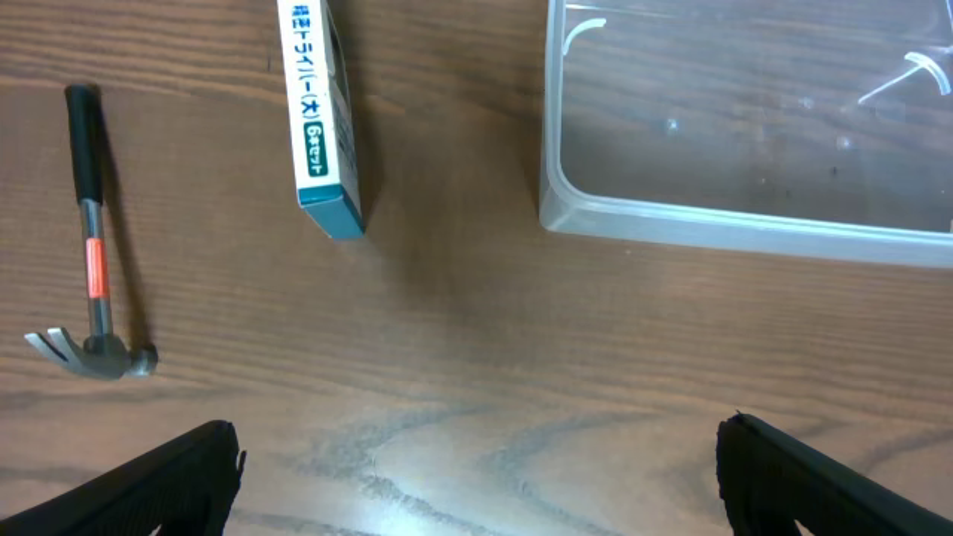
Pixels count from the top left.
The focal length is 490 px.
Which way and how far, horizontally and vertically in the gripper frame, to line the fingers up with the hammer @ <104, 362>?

You'd move 19.4 cm left and 8.1 cm down.

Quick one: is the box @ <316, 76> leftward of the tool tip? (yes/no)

Yes

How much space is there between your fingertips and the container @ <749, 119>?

The container @ <749, 119> is 32.5 cm away.

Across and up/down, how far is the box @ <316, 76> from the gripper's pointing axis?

It's 8.0 cm left and 5.3 cm up.

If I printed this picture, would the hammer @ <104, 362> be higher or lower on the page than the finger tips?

The hammer @ <104, 362> is higher in the picture.

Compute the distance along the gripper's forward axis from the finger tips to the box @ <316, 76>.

About 18.1 cm.

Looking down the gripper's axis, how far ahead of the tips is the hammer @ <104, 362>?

Around 13.0 cm forward.

